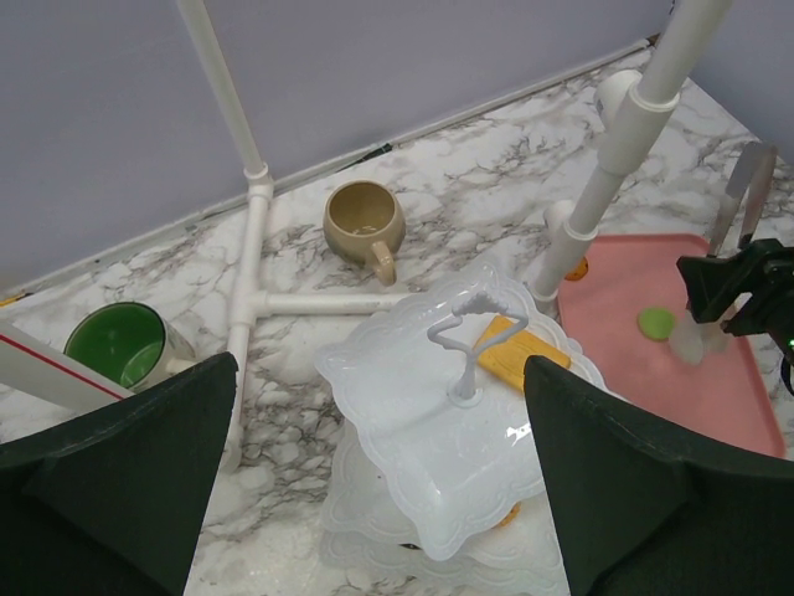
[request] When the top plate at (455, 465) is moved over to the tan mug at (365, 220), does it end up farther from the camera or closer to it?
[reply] farther
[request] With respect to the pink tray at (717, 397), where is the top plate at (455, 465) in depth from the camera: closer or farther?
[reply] closer
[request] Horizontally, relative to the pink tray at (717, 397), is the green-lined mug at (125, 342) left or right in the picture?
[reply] left
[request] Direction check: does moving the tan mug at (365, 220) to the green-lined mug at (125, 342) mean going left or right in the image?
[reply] left
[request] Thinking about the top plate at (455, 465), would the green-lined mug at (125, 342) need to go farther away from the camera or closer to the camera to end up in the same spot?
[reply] closer
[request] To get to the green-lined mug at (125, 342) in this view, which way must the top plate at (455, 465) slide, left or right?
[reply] left
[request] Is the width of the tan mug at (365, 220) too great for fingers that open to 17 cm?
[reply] no
